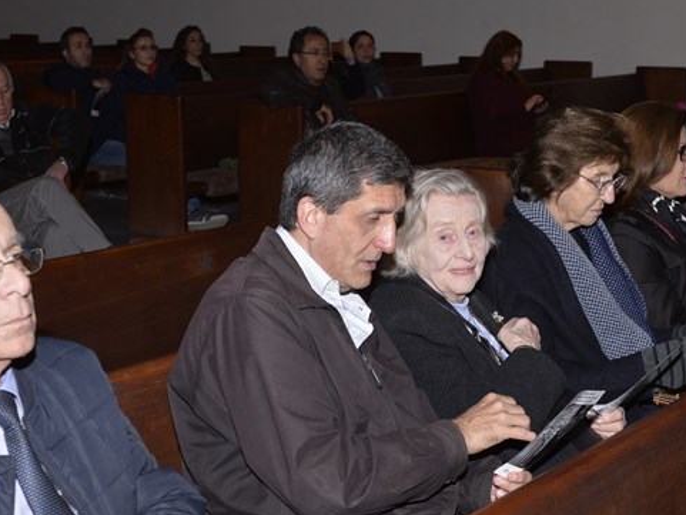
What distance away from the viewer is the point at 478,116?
6.98 meters

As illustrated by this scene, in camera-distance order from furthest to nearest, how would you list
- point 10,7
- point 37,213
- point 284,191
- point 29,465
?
point 10,7 → point 37,213 → point 284,191 → point 29,465

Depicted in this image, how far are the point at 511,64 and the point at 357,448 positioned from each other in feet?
18.0

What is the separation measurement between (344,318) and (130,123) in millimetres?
4802

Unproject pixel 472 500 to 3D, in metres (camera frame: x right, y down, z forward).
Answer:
(0.25, 0.47, 2.31)

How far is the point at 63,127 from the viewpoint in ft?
17.5

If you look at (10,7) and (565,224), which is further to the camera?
(10,7)

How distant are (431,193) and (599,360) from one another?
64 cm

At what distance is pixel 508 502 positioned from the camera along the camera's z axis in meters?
1.63

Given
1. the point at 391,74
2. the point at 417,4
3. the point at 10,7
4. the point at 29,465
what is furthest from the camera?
the point at 10,7

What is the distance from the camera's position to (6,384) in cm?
175

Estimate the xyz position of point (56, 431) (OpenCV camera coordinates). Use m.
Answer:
(-0.42, 0.26, 1.76)

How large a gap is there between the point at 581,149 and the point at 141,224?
4265 millimetres

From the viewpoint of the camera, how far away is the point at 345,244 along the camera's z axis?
2.17 metres

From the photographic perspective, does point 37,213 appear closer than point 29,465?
No

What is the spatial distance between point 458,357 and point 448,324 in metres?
0.07

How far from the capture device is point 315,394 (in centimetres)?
197

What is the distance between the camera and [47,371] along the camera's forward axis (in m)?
1.82

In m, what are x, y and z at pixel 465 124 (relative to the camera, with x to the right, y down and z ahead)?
(0.72, -0.78, 7.10)

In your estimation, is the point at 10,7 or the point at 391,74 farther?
the point at 10,7

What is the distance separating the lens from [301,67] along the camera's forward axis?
6823mm

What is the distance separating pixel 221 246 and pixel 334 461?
5.76 feet

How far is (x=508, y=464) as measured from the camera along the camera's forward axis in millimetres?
2157
